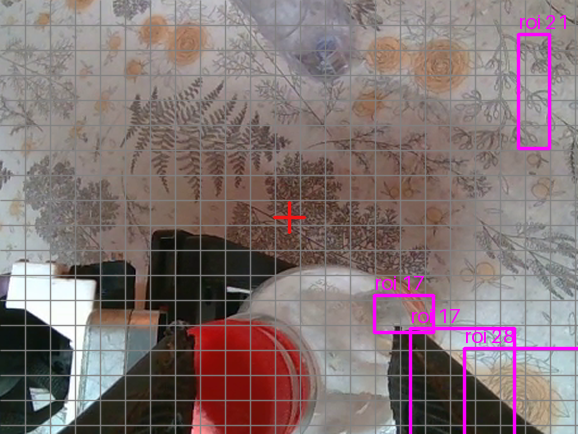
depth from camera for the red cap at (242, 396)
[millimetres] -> 103 mm
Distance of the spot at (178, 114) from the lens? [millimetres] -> 413 mm
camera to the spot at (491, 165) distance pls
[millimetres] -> 320 mm
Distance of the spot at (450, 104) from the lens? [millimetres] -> 334 mm
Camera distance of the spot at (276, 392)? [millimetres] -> 104 mm
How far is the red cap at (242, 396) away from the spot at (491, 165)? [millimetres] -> 268 mm
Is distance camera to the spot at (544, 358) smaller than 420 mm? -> yes
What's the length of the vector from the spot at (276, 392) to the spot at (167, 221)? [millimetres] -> 316 mm
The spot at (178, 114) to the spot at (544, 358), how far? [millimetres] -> 320 mm
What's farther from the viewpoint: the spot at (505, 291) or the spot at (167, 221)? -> the spot at (167, 221)
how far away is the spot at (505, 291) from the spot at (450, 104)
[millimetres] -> 127 mm
